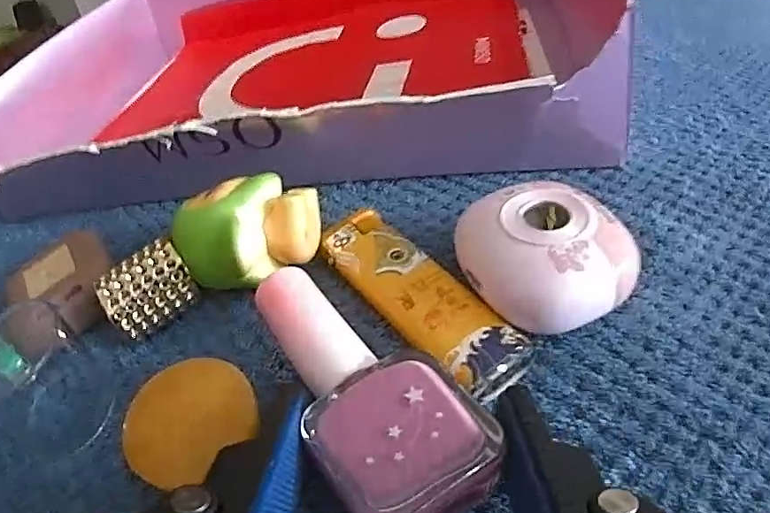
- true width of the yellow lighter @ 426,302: 2 cm
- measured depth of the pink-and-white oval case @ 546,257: 14 cm
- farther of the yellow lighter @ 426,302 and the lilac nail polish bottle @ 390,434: the yellow lighter
